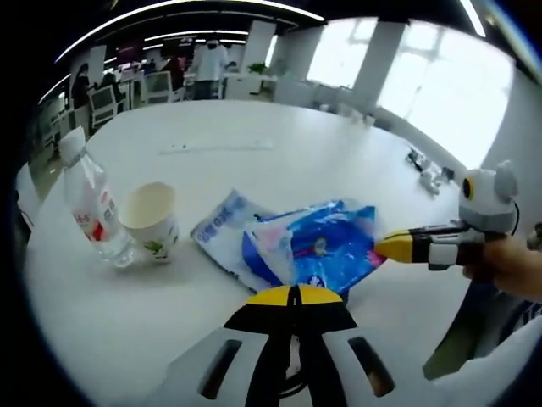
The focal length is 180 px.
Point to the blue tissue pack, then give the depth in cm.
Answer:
[318,246], 16.2 cm

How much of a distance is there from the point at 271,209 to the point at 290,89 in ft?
6.279

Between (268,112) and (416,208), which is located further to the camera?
(268,112)

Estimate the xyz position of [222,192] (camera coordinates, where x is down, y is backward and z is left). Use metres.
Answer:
(-0.031, -0.300, 0.117)

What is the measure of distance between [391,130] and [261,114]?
2.141 m

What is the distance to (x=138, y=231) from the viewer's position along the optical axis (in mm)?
124

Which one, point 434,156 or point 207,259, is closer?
point 207,259

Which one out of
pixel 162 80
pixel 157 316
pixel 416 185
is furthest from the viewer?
pixel 162 80

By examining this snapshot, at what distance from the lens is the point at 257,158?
15.90 inches

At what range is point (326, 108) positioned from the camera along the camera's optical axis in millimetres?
1751

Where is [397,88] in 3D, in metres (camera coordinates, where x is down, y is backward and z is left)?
(-1.664, -1.724, -1.491)

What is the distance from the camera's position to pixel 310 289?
0.332ft

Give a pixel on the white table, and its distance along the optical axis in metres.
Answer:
[254, 127], 0.545 metres

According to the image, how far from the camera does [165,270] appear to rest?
0.176m

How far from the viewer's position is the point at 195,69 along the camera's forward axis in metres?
1.626

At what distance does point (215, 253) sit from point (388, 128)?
2.648 meters

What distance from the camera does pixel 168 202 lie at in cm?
15.7

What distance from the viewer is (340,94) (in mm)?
1855

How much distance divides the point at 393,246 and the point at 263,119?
645 millimetres
